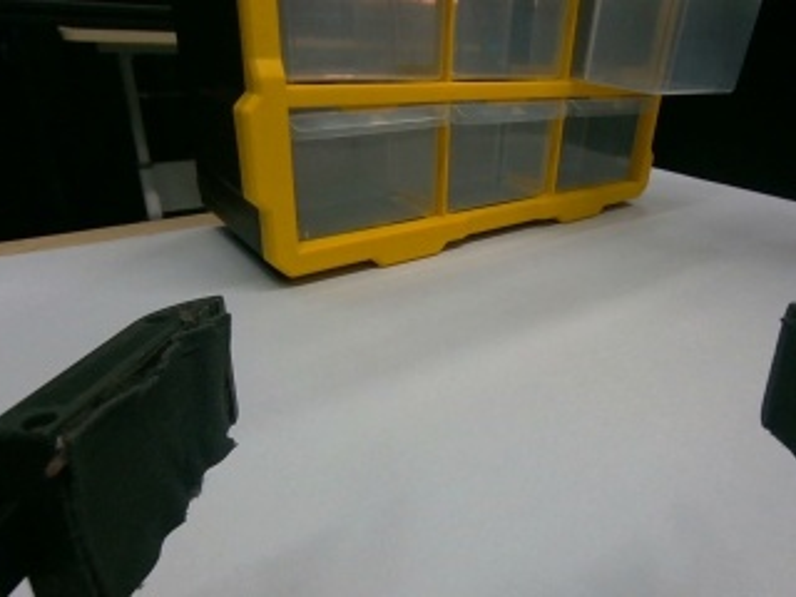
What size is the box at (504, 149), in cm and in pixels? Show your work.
Real span ≈ 7.9 cm
Opposite edges: (504, 103), (504, 200)
Span in the image = 200 - 103 = 97 px
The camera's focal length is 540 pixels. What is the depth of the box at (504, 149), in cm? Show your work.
Depth = focal length × real span / span in the image = 540 × 7.9 / 97 = 44.0 cm
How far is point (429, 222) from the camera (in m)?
0.397
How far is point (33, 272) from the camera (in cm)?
34.7
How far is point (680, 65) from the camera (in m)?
0.423
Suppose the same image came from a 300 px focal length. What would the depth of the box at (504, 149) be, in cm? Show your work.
Depth = focal length × real span / span in the image = 300 × 7.9 / 97 = 24.4 cm
